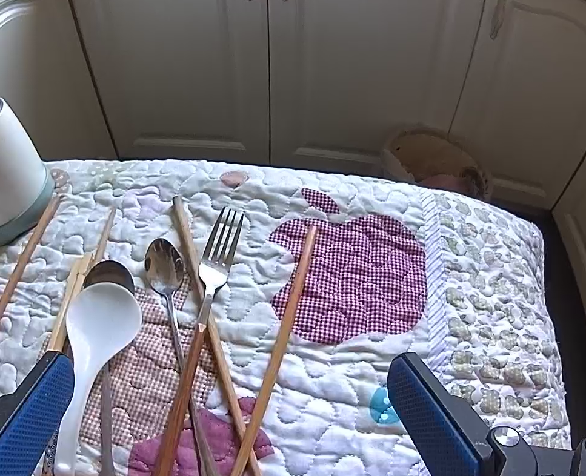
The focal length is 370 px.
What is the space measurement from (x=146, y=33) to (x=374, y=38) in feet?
1.672

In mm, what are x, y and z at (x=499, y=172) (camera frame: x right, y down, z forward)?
(599, -187, 948)

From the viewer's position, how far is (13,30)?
48.0 cm

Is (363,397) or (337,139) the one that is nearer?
(363,397)

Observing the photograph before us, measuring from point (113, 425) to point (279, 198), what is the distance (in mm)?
219

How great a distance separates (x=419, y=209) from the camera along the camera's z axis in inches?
12.76

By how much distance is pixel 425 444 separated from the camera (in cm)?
8.6

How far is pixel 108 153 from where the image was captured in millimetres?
965

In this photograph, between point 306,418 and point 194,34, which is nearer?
point 306,418

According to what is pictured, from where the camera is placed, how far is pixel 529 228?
14.35 inches

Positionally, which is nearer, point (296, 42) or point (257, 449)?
point (257, 449)

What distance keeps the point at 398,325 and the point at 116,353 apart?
19.7 centimetres

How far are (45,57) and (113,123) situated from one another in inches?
13.33

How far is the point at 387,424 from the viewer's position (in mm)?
209

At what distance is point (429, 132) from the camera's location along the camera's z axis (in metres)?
0.870

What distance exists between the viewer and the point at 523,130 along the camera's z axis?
827 mm

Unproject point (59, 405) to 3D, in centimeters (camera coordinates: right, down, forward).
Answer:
(-6.8, 5.0, 8.7)
